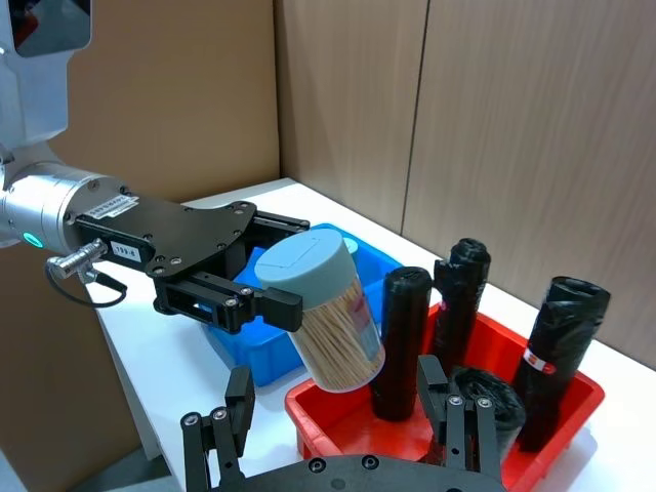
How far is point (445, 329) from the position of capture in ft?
1.422

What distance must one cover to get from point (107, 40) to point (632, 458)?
90.1cm

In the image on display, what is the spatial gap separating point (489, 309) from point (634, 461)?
0.240 m

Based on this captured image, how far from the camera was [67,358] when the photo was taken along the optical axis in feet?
2.743

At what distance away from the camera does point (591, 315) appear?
1.070ft

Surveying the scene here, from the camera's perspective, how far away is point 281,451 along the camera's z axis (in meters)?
0.383

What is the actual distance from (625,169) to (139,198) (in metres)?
0.486

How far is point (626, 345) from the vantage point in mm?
503

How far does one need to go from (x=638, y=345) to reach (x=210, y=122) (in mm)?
808

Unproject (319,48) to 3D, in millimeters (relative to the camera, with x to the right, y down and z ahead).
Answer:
(-13, -374, 758)

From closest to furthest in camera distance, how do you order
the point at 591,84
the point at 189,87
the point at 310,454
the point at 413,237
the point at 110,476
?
the point at 310,454 < the point at 591,84 < the point at 413,237 < the point at 189,87 < the point at 110,476

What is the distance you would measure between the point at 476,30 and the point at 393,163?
0.245 m

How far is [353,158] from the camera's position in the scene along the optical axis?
0.786 meters

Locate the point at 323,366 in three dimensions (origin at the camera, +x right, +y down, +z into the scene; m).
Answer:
(-0.001, 0.063, 0.212)

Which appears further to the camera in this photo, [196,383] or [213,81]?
[213,81]

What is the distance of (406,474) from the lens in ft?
0.358

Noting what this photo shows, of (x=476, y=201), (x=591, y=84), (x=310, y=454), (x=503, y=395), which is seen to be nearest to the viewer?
(x=503, y=395)

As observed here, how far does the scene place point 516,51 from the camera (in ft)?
1.603

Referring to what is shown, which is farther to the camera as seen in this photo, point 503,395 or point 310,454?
point 310,454

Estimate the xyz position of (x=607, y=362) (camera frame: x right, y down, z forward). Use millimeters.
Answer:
(349, 144, 496)

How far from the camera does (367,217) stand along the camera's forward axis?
81.3 centimetres

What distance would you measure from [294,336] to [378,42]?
58.7 cm
